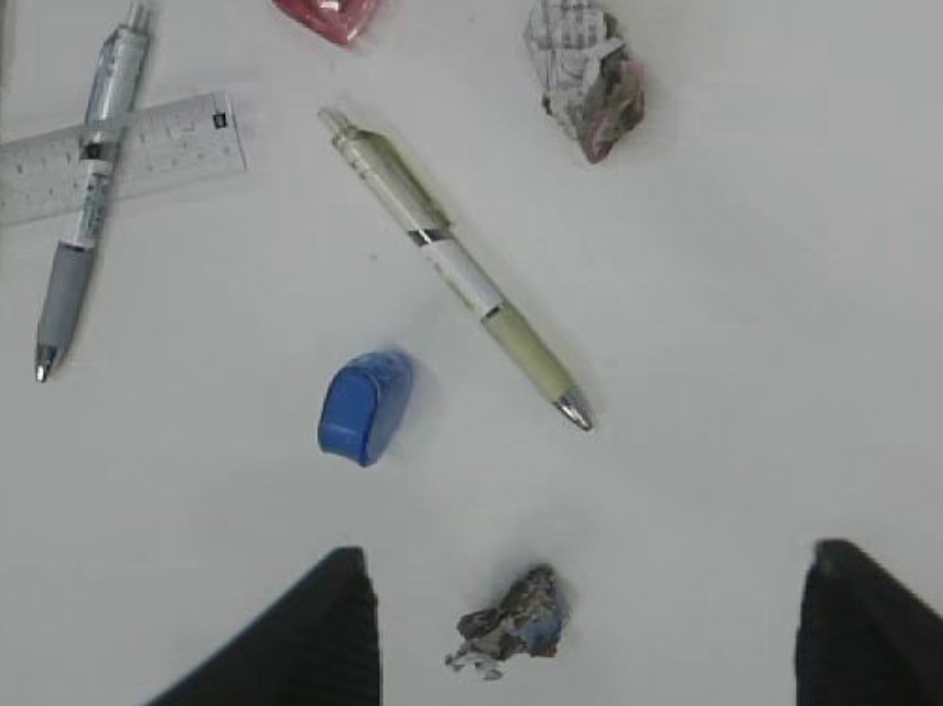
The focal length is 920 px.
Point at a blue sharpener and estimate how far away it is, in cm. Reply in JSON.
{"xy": [369, 395], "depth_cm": 31.1}
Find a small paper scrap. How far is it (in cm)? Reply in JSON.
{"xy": [594, 89], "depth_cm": 30.0}
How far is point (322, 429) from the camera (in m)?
0.32
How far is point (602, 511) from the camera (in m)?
0.34
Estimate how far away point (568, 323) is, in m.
0.34
